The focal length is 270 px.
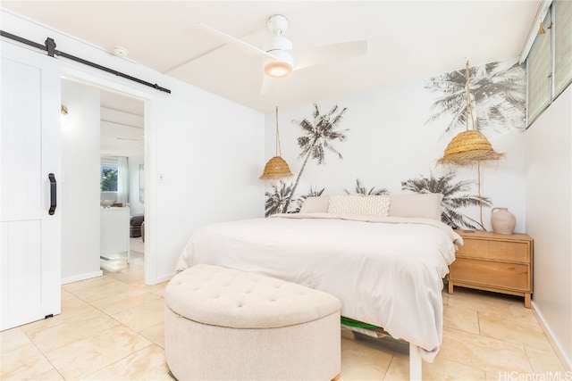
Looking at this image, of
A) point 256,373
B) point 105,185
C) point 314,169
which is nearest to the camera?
point 256,373

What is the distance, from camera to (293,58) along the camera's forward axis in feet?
6.45

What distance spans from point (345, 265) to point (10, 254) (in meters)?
2.41

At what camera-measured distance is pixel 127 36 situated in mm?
2369

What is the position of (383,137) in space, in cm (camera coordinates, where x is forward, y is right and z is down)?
(355, 127, -69)

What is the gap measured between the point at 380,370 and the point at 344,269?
2.06ft

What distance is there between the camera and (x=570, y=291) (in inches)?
61.4

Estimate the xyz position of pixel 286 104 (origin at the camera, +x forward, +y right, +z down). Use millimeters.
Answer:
(4266, 7, -1341)

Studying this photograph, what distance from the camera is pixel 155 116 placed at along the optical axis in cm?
305

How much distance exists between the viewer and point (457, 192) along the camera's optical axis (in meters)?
3.07

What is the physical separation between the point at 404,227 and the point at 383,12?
1664mm

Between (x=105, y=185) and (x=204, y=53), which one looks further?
(x=105, y=185)

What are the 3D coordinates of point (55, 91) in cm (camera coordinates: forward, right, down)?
(225, -190, -82)

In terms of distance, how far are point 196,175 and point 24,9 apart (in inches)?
79.9

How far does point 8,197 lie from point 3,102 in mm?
695

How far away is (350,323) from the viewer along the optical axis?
5.25ft

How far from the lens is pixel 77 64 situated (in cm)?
241

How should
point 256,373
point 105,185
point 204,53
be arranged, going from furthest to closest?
1. point 105,185
2. point 204,53
3. point 256,373

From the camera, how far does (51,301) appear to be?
2211mm

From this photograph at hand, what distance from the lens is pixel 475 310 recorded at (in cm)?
235

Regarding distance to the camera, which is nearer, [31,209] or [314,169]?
[31,209]

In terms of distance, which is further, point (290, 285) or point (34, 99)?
point (34, 99)

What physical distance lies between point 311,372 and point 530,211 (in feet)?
8.41
